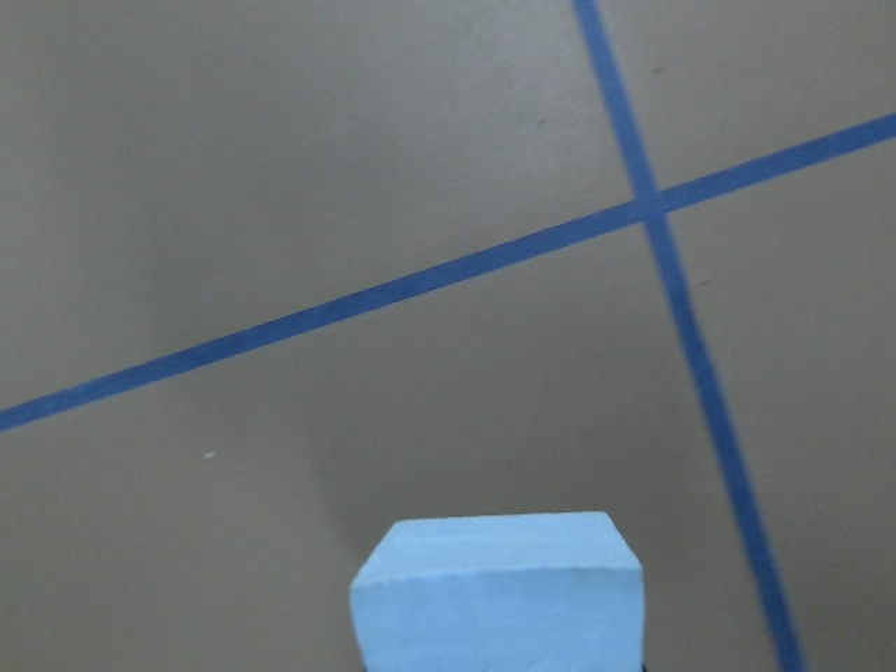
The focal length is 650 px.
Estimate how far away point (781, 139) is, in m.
0.279
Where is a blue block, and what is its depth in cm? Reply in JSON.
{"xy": [534, 591], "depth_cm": 12.7}
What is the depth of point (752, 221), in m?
0.276
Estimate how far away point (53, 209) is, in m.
0.313
